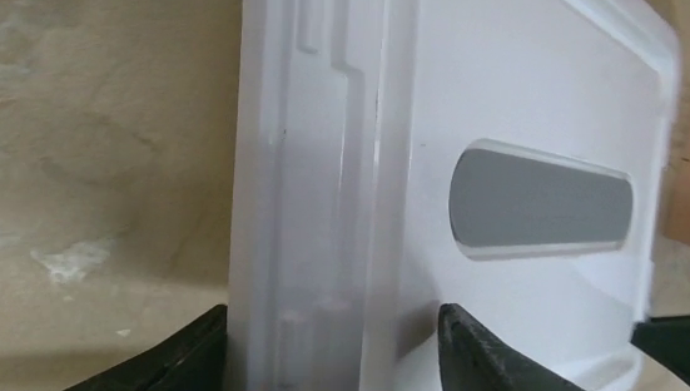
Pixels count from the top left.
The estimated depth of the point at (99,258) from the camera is 18.9 centimeters.
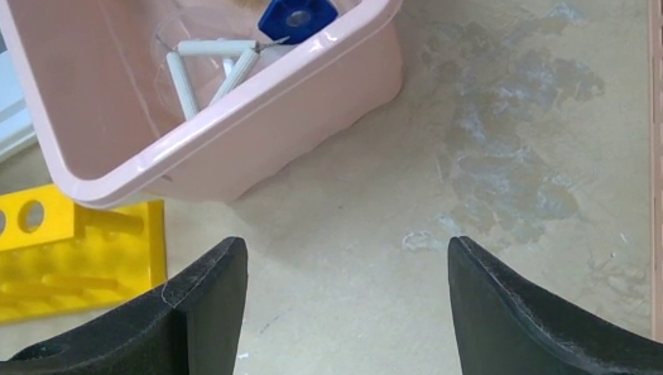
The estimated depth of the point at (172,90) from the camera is 46.1 centimeters.
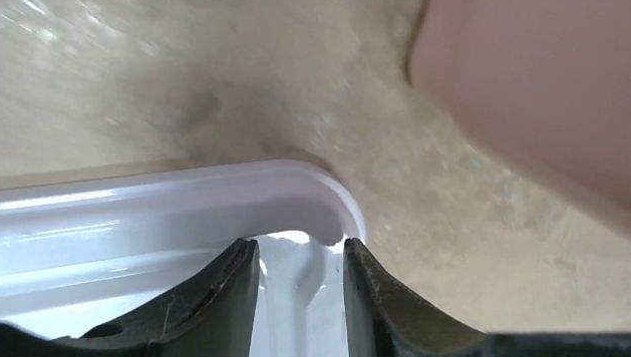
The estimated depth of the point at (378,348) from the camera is 6.7 centimeters.
